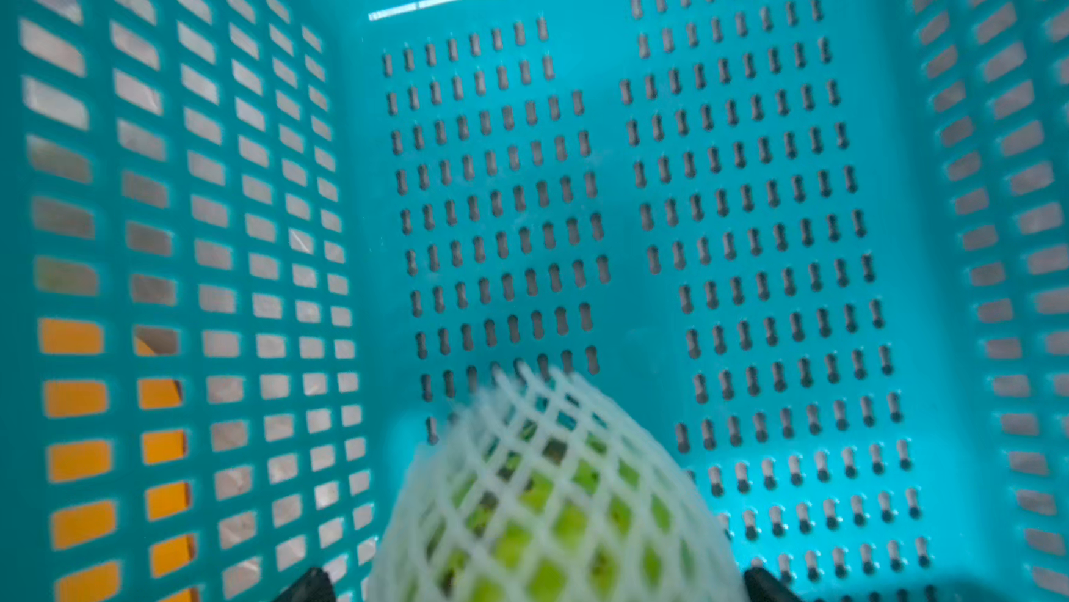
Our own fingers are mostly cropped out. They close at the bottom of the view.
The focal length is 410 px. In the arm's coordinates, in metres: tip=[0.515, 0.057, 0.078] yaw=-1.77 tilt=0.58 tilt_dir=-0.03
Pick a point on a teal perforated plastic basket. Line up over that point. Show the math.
Teal perforated plastic basket: at (744, 190)
Where the gripper would land: (542, 524)
Gap right in the image ≈ 0.074 m
Gap up in the image ≈ 0.114 m
Image right, in the arm's axes = (cos(yaw), sin(yaw)) = (cos(-1.77), sin(-1.77)) = (-0.198, -0.980)
Image up, in the arm's axes = (-sin(yaw), cos(yaw)) = (0.980, -0.198)
Move = gap right * image right + gap up * image up = 0.074 * (-0.198, -0.980) + 0.114 * (0.980, -0.198) = (0.097, -0.095) m
Goal = tip + move = (0.515, 0.057) + (0.097, -0.095) = (0.612, -0.038) m
Length of the move = sqrt(0.097^2 + (-0.095)^2) = 0.136 m
Lined up before the move (within 0.02 m)? 0.136 >= 0.02, so no
